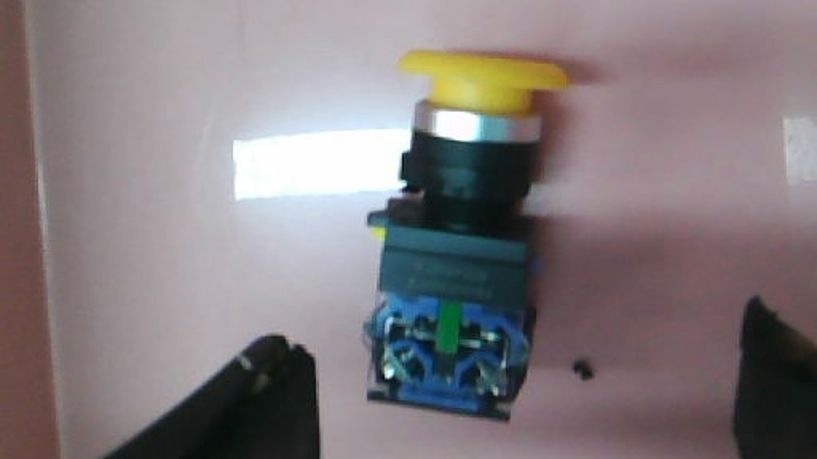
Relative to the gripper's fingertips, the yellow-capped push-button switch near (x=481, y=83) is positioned 0.9 centimetres to the left, 3.0 centimetres up and 6.3 centimetres forward.
